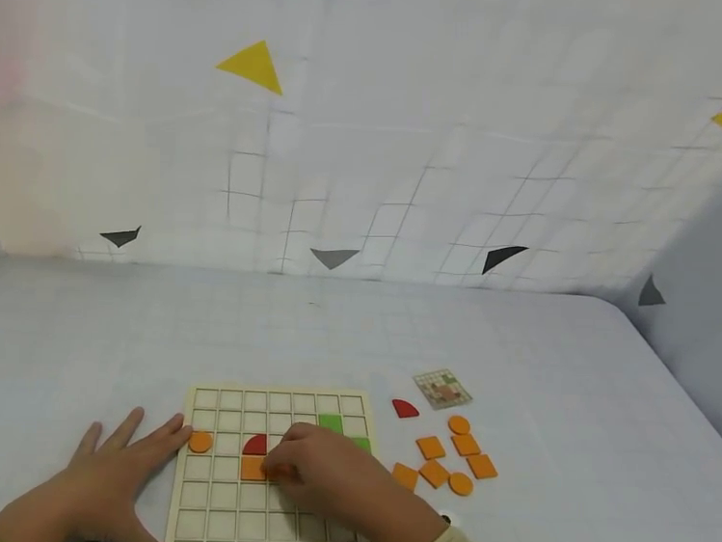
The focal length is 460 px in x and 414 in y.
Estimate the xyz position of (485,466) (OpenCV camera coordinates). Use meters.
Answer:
(0.137, 0.243, 0.546)

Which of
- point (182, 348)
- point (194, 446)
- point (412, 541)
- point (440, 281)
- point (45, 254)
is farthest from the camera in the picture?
point (440, 281)

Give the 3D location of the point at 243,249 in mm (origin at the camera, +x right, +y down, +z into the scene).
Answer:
(-176, -37, 667)

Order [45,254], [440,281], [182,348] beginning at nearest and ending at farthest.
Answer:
[182,348] → [45,254] → [440,281]

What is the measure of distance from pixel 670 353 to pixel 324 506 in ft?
2.05

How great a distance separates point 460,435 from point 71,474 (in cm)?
42.4

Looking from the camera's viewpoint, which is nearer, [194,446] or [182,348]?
[194,446]

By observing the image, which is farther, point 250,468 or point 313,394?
point 313,394

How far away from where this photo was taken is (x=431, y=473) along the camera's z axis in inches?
20.43

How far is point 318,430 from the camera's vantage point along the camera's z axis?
44.7 cm

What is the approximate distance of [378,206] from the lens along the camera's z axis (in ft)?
2.14

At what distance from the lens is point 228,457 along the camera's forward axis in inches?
18.33

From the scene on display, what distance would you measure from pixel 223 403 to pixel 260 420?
1.96 inches

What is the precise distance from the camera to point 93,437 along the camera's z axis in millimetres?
434

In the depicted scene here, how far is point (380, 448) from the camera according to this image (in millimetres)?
525

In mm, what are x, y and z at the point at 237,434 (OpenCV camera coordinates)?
(-136, 200, 486)

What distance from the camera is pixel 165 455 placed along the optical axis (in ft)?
1.44

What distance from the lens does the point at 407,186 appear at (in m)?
0.64

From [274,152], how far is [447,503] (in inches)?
18.72

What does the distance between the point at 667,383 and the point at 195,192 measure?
0.71m

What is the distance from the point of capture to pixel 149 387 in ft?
1.64

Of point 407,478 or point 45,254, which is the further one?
point 45,254

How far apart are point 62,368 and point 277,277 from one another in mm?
334
